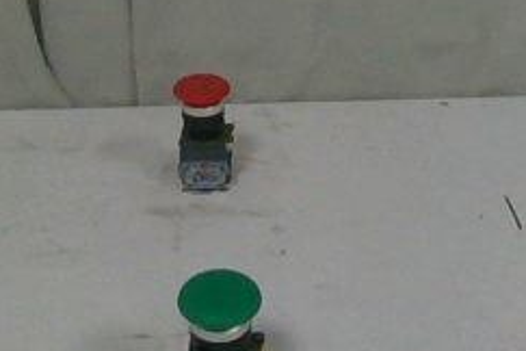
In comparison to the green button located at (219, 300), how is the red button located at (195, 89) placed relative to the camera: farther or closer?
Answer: Farther
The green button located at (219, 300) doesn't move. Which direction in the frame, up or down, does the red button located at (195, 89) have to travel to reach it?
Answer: Down
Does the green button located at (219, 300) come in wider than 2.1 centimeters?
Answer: Yes
